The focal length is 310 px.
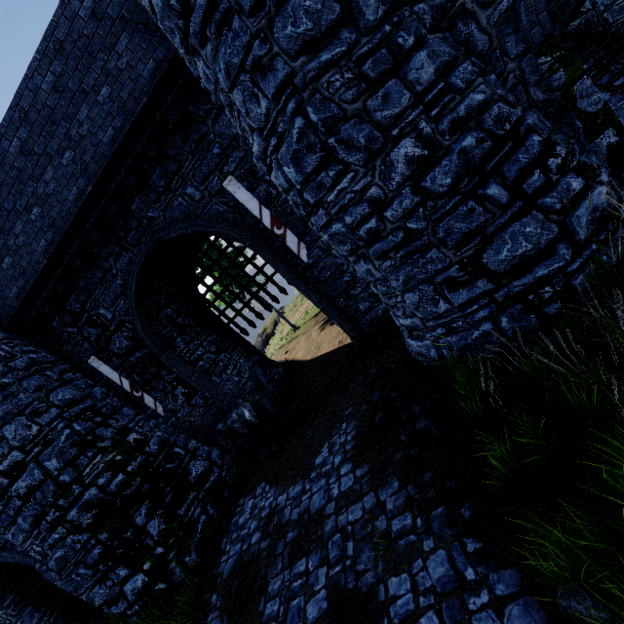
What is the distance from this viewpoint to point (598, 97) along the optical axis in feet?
15.3

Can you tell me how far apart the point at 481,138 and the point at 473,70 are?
1.03 meters

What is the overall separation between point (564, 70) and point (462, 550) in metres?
6.60

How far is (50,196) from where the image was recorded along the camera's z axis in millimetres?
8398

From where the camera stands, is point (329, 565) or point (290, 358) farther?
point (290, 358)

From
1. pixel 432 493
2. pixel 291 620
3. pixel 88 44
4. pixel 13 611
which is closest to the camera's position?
pixel 432 493

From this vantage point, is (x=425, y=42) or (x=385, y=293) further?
(x=385, y=293)

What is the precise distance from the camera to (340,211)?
193 inches

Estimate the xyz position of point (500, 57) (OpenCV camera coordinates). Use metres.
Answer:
(2.85, -3.85, 4.71)

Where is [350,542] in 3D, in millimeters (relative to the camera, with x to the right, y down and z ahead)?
(586, 3511, 4750)

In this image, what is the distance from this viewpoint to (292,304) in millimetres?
46969

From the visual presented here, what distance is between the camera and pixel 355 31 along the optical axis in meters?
4.14

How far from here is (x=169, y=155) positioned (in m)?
8.31

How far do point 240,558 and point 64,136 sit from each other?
10.9 meters

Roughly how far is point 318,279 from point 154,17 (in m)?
6.33

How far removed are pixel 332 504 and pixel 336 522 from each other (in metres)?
0.38

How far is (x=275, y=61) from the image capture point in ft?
13.7

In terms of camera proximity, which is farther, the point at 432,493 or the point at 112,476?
the point at 112,476

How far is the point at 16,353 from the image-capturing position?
340 inches

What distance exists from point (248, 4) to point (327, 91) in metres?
1.47

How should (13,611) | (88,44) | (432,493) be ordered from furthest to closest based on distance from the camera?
(13,611)
(88,44)
(432,493)

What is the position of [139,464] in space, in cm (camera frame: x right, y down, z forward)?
(-458, 406, 830)

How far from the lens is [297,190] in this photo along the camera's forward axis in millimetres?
5184
